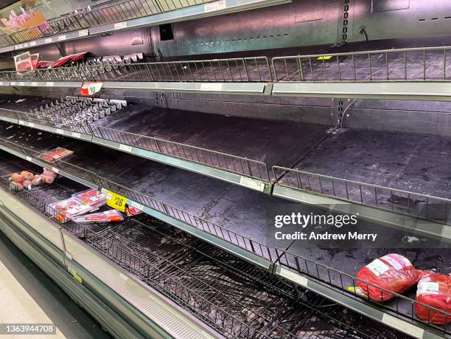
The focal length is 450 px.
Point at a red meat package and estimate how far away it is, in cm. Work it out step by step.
Pixel: (387, 277)
Endpoints: (357, 284), (421, 271)
Span in the image = sqrt((421 - 357)^2 + (284 - 271)^2) = 65 px
True span: about 22.2 cm
Distance = focal length * true span / span in the image = 450 * 22.2 / 65 = 153.7 cm
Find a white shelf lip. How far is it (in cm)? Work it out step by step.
Pixel: (190, 165)
Endpoints: (65, 133), (270, 187)
Span in the image = sqrt((270 - 65)^2 + (187 - 133)^2) = 212 px
True span: about 99.5 cm
Distance = focal length * true span / span in the image = 450 * 99.5 / 212 = 211.2 cm
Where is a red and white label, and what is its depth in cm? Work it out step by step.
Pixel: (396, 261)
Endpoints: (382, 257), (410, 265)
Span in the image = sqrt((410 - 382)^2 + (265 - 257)^2) = 29 px
True span: about 10.2 cm
Distance = focal length * true span / span in the image = 450 * 10.2 / 29 = 158.3 cm
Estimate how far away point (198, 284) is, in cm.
234.3
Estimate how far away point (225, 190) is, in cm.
255.1
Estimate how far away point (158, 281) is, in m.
2.424
